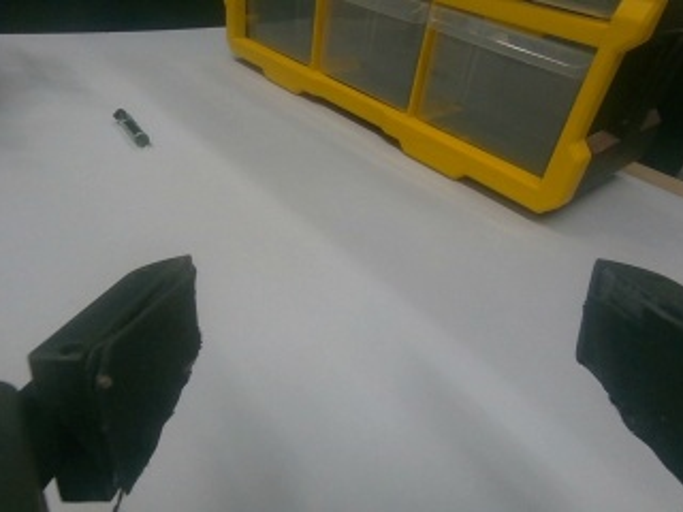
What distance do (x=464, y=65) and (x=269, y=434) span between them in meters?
0.270

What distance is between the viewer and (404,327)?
8.52 inches

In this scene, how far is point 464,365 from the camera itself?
0.202m

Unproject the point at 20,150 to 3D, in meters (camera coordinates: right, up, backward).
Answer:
(-0.210, 0.069, -0.300)

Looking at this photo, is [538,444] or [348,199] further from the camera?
[348,199]

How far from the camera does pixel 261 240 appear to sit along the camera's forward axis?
0.842 ft

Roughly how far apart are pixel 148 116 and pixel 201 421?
0.924ft

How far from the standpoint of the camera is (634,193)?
0.362m

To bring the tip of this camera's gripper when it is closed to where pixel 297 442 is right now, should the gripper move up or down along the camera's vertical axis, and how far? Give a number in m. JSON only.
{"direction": "down", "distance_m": 0.058}

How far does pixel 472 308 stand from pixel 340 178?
5.46 inches

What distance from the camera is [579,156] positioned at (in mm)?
271

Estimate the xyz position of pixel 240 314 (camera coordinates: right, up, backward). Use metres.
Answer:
(-0.046, -0.027, -0.210)

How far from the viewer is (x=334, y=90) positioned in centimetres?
40.8

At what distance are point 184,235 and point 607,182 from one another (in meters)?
0.324

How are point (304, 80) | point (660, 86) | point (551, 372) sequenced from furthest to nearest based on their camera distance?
point (304, 80)
point (660, 86)
point (551, 372)

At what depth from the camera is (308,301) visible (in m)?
0.222

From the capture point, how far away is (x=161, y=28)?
0.570 meters

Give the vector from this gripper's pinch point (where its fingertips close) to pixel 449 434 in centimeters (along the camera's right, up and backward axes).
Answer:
(3.2, -5.9, -6.2)

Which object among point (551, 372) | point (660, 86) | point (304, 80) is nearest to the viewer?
point (551, 372)

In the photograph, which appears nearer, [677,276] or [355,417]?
[355,417]

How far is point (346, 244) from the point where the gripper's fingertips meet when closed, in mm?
151

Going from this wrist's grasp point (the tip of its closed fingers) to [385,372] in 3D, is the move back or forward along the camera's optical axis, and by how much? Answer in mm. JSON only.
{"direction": "forward", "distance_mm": 82}

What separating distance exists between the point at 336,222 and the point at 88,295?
0.449 ft

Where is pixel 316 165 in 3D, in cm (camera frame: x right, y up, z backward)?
(-1.8, 6.6, -33.6)

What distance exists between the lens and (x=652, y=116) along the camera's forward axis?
13.70 inches

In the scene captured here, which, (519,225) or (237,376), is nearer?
(237,376)
